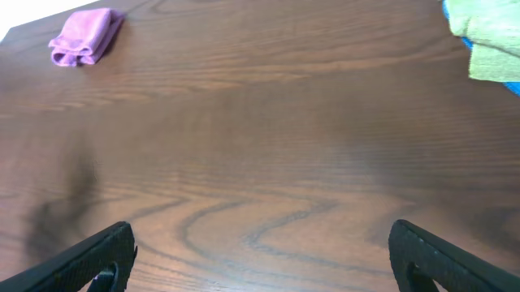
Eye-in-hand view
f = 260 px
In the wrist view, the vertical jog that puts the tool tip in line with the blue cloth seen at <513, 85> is 1.3 cm up.
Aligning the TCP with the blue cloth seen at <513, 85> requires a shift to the right.
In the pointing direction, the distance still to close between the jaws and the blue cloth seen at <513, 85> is 20.9 cm.
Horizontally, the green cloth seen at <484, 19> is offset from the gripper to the right.
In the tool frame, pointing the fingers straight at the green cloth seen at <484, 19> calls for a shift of 24.0 cm right and 7.7 cm up.
